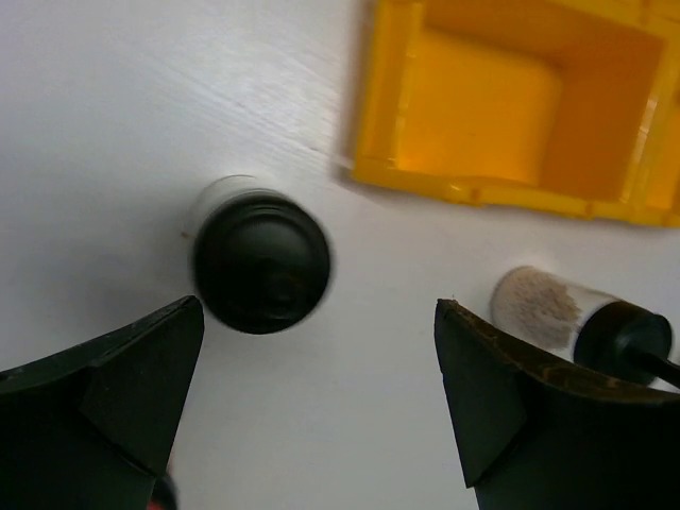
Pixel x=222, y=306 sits 6.9 in from the camera.
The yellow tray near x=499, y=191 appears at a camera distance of 9.5 in.
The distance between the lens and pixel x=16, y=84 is 8.8 in.
